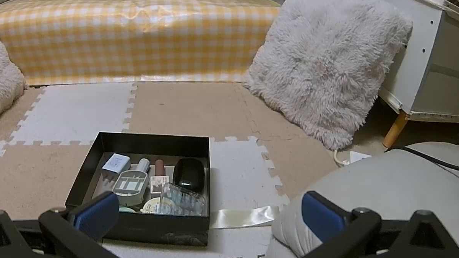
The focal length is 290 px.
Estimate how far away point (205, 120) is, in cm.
65.9
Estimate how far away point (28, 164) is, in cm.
48.3
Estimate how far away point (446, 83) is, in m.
0.48
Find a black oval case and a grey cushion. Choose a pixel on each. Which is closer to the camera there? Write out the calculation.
Black oval case: pixel (189, 172), depth ≈ 46.5 cm
Grey cushion: pixel (398, 202), depth ≈ 27.5 cm
Comparison: 27.5 < 46.5
Answer: grey cushion
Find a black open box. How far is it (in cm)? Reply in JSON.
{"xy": [80, 187], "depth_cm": 38.9}
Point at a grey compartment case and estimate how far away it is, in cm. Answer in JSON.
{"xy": [129, 185], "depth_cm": 44.2}
